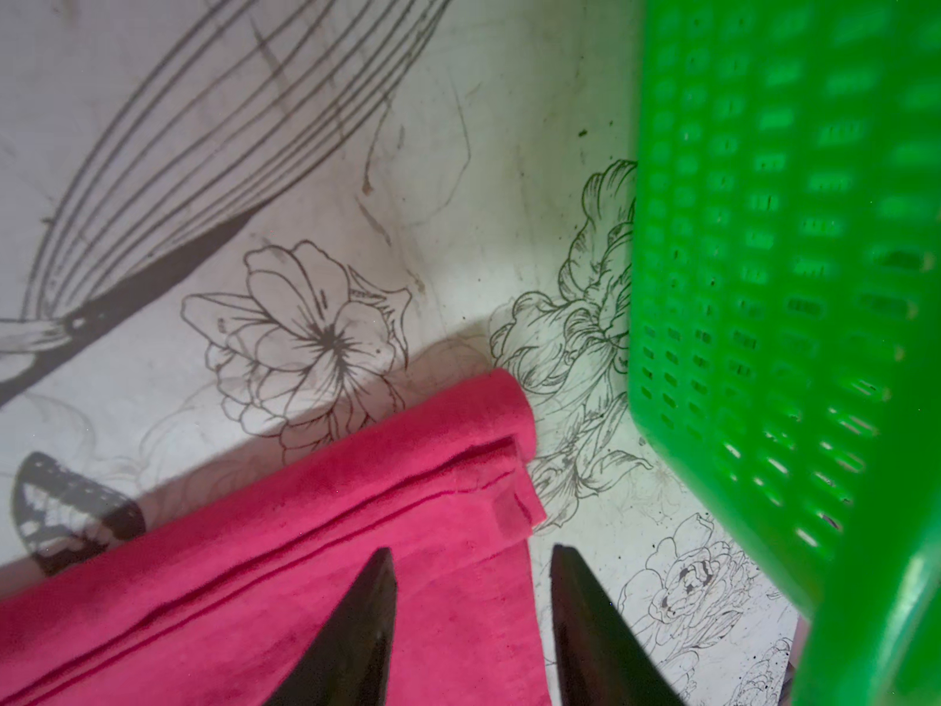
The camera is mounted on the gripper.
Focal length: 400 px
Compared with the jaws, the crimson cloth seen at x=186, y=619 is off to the left.
